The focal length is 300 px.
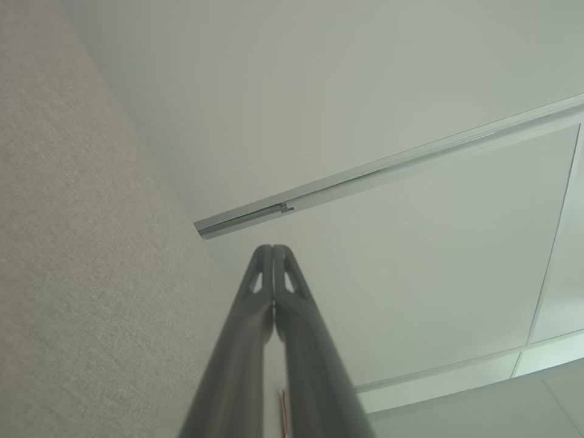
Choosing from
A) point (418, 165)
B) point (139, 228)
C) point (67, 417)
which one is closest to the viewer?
point (67, 417)

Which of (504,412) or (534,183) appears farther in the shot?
(504,412)

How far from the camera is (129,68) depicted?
0.558m

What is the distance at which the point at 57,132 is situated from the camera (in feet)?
0.708

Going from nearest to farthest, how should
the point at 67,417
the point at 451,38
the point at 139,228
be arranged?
the point at 67,417 < the point at 139,228 < the point at 451,38

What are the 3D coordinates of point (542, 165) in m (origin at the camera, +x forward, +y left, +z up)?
(0.780, -0.649, 0.140)

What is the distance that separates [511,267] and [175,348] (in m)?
1.071

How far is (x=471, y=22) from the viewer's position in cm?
59.6

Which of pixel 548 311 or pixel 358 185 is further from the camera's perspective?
pixel 548 311

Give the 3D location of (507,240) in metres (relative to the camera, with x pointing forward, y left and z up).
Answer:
(0.900, -0.649, -0.066)

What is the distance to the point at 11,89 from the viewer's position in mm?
186

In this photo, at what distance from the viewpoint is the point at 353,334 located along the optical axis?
42.34 inches

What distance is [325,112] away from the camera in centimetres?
66.0

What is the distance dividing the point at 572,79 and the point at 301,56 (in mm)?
623

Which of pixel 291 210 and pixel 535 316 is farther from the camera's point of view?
pixel 535 316

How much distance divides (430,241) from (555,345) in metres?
0.893

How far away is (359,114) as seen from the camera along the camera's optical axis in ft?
2.198

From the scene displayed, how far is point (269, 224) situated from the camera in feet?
2.660

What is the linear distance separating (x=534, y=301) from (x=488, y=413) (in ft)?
1.503

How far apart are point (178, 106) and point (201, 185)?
0.605 ft

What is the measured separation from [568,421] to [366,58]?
136.6 cm

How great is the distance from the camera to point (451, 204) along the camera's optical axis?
0.822 metres

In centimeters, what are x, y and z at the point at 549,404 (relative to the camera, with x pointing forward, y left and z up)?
(104.2, -94.7, -67.9)
